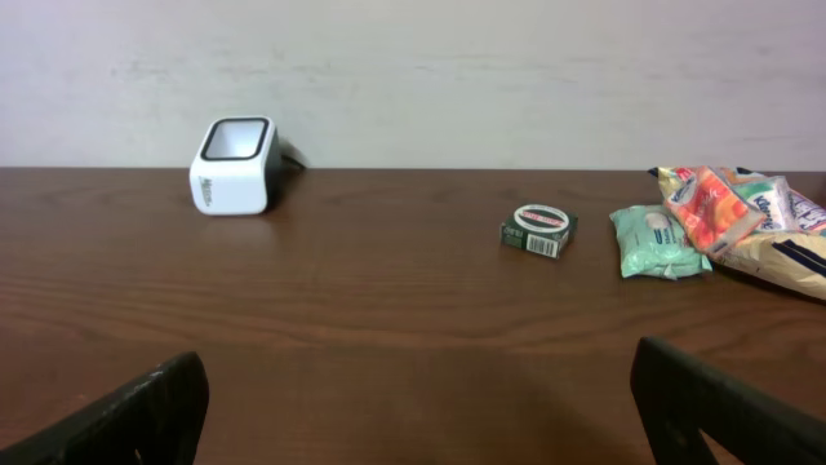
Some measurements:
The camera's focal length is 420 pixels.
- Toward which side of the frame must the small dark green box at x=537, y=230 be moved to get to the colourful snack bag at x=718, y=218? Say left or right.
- right
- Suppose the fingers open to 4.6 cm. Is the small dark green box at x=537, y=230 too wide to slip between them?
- yes
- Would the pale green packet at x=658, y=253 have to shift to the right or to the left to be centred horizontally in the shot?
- left
